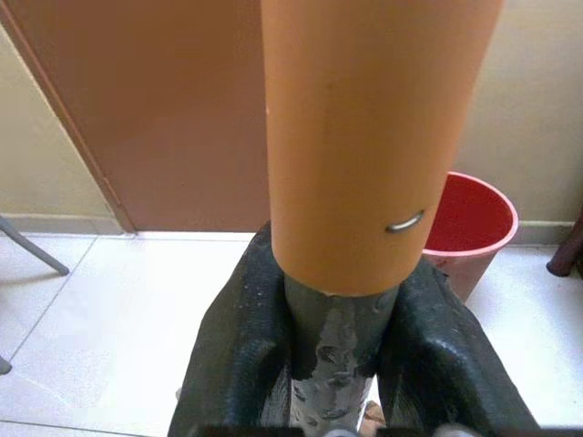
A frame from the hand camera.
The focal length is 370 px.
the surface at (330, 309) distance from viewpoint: 6 cm
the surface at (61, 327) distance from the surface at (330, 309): 114 cm
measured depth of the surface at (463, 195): 86 cm
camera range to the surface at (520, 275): 97 cm
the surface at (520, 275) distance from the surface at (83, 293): 120 cm
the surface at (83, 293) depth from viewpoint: 105 cm
